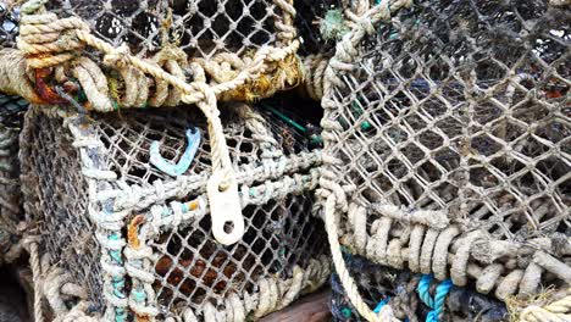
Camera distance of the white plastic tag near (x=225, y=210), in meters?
1.36 m
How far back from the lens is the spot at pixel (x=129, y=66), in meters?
1.31 m
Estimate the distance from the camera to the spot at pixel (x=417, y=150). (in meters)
1.39 m
